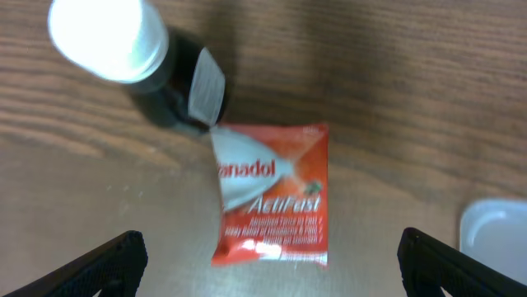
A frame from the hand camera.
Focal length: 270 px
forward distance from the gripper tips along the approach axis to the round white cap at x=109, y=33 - 1.8 cm
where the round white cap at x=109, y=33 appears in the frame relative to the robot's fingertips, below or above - Above
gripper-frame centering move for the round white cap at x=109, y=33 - Left 4.7 cm, up 6.8 cm
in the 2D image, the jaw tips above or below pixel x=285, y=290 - Above
